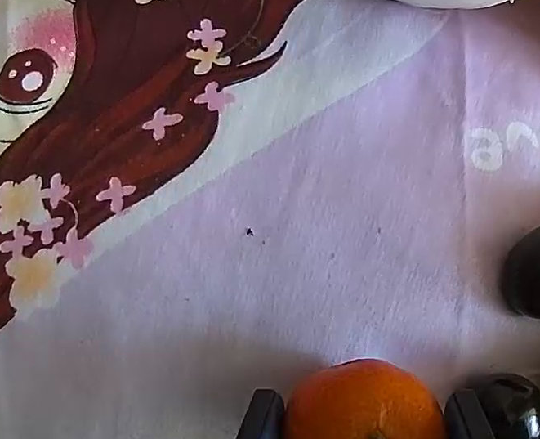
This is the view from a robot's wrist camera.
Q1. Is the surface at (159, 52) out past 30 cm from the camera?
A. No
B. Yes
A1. A

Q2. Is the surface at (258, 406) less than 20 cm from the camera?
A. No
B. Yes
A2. B

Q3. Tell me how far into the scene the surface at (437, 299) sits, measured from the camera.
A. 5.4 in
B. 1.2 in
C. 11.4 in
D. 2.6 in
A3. A

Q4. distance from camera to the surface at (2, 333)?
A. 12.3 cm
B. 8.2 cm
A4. A

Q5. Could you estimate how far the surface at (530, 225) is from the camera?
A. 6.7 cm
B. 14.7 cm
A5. B

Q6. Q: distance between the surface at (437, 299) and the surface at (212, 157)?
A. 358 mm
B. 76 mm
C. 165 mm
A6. B

